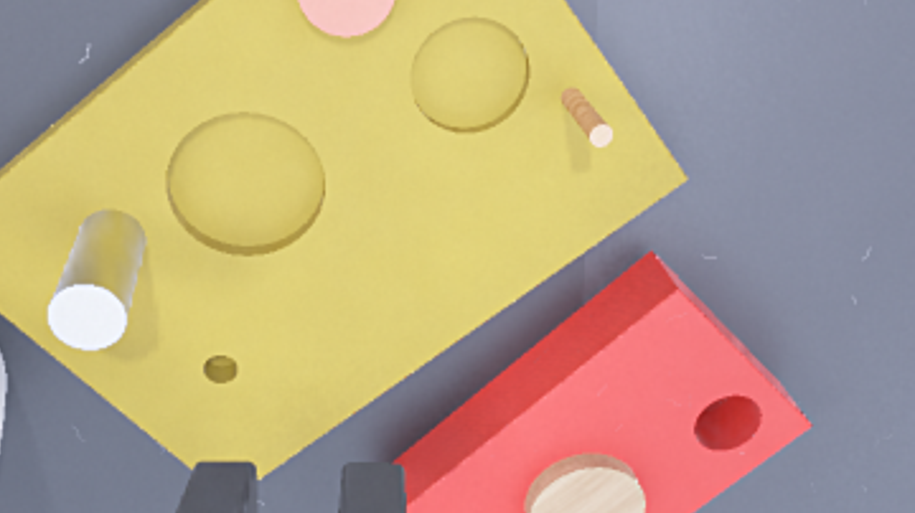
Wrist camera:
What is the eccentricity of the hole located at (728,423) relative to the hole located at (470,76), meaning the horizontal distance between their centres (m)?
0.146 metres.

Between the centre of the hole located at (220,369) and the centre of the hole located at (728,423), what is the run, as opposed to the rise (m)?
0.164 metres.

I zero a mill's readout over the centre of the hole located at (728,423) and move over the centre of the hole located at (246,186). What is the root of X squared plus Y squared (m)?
0.173 metres.

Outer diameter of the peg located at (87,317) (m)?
0.019 metres.

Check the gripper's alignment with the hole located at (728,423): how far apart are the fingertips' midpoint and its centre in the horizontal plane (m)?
0.173 metres.

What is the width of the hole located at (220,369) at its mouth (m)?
0.011 metres.

